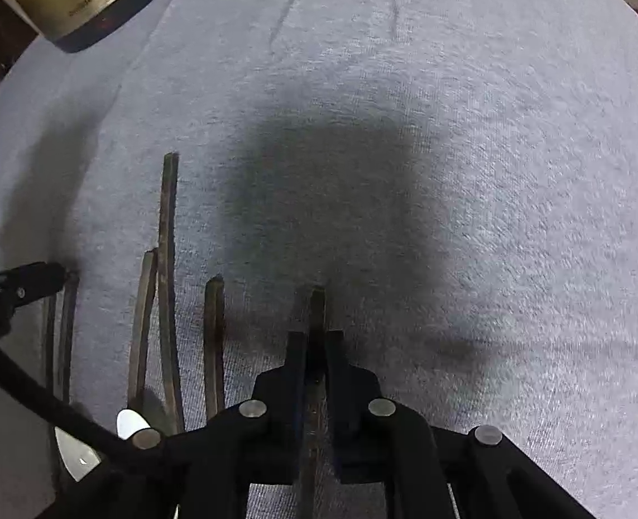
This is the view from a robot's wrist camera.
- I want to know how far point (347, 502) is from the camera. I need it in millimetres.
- 111mm
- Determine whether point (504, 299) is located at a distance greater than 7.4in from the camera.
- No
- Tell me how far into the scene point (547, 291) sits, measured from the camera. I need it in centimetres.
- 11.4cm
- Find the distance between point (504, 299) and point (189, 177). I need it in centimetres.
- 14.8cm
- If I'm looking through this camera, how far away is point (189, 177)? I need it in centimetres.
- 15.3cm
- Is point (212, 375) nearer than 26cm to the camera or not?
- Yes
